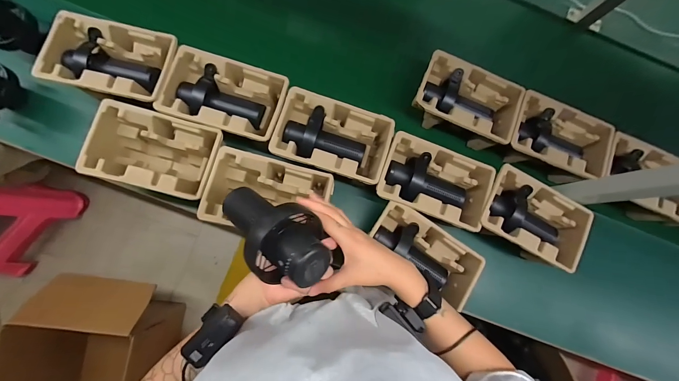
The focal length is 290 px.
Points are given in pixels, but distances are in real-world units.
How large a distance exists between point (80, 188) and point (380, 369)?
155.6 cm

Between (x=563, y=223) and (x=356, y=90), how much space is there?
656 mm

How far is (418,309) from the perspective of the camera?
372mm

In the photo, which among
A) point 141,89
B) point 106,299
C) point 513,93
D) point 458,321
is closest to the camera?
point 458,321

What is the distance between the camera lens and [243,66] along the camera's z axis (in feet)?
1.890

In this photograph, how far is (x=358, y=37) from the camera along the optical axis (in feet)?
2.873

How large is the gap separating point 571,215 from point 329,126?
547mm

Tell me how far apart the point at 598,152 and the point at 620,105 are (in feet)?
1.739

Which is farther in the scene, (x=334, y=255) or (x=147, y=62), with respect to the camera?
(x=147, y=62)

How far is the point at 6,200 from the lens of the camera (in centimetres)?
101.7

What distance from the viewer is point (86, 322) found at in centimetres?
104.7

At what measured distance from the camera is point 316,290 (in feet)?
1.229

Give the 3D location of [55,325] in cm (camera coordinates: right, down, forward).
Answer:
(-96.9, 46.0, 97.6)

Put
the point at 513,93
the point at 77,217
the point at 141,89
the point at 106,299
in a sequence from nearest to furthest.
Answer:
the point at 141,89, the point at 513,93, the point at 106,299, the point at 77,217

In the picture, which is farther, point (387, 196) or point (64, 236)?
point (64, 236)

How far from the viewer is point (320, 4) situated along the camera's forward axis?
839 mm

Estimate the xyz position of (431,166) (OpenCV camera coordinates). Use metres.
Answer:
(0.190, -0.049, 0.587)

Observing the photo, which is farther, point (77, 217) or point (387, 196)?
point (77, 217)

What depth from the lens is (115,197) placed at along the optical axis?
1.315 meters

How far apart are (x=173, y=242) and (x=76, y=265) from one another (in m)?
0.417

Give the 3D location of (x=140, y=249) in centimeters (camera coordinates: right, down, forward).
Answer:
(-89.2, 26.4, 128.1)

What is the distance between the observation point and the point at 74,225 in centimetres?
126.9

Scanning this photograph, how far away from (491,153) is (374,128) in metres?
0.324
